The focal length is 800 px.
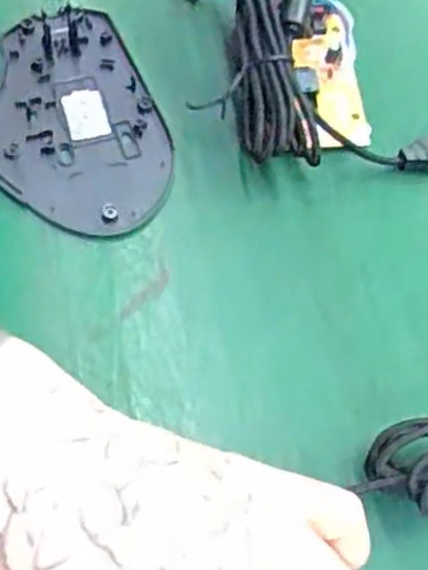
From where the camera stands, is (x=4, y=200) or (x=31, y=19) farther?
(x=31, y=19)

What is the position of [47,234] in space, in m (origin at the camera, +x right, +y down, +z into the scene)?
(-0.064, -0.019, 0.304)

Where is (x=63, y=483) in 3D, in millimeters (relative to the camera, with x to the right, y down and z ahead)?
(-38, 50, 199)

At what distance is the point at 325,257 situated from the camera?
12.36 inches

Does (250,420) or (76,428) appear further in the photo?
(250,420)

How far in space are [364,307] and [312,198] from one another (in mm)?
50

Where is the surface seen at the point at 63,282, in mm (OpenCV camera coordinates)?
(-56, -1, 295)

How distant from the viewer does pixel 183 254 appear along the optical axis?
0.308m

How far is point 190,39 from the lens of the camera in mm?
353

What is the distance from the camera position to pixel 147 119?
0.329 m

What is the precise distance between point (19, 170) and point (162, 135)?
0.196 ft

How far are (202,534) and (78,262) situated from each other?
13.0cm

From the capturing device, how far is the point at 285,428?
0.936 feet

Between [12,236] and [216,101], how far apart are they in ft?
0.322

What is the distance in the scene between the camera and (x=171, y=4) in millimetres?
362

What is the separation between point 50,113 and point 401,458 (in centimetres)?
19.0

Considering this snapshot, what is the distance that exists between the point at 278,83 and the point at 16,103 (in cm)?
10.7

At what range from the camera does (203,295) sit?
30.1cm

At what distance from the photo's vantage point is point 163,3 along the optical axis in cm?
36.2

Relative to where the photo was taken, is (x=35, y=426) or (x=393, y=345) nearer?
(x=35, y=426)

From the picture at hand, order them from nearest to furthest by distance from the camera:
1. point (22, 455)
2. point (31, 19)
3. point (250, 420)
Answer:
1. point (22, 455)
2. point (250, 420)
3. point (31, 19)

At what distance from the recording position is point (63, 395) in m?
0.218

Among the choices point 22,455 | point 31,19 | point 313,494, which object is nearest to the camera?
point 22,455
